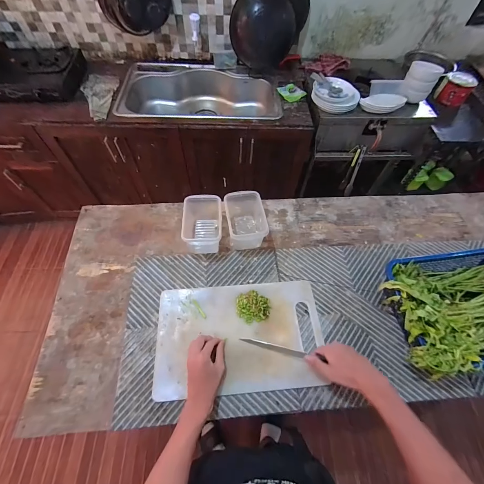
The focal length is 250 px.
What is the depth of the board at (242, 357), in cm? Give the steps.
Opposite edges: (155, 352), (324, 339)
Actual span ≈ 41.2 cm
Span in pixels = sqrt((324 - 155)^2 + (352 - 339)^2) = 169 px
Depth = focal length * actual span / span in pixels = 250 * 41.2 / 169 = 60.9 cm
